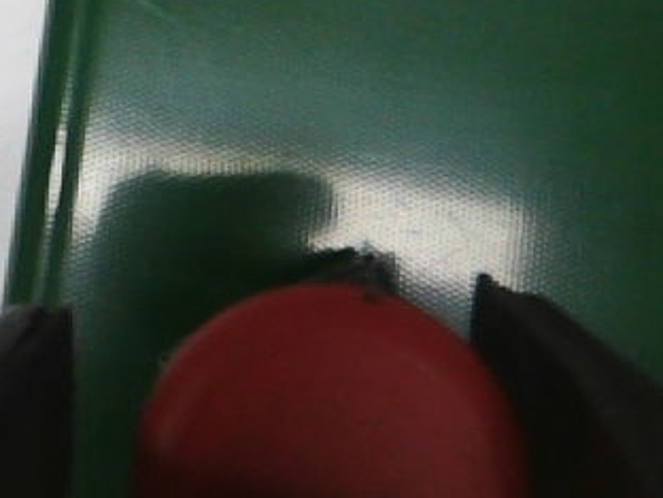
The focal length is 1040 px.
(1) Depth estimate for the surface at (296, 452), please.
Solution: 10.4 centimeters
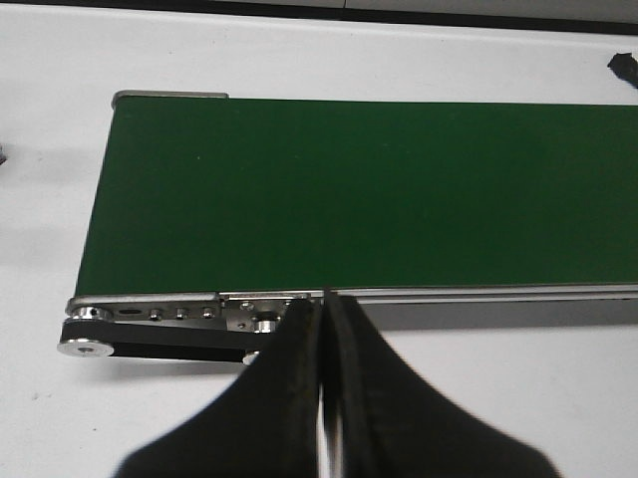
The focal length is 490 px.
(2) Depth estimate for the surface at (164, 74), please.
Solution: 45.8 centimeters
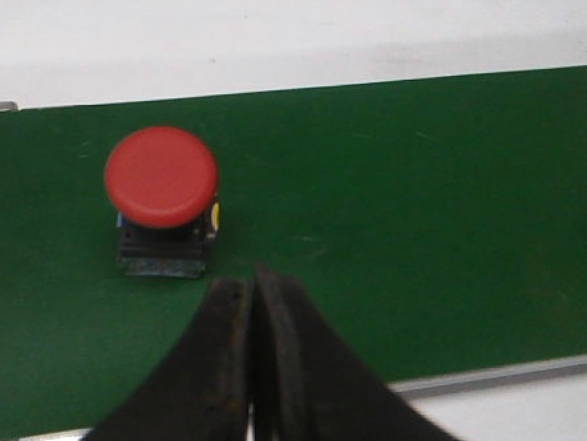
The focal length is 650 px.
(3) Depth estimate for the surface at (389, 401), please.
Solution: 7.9 centimeters
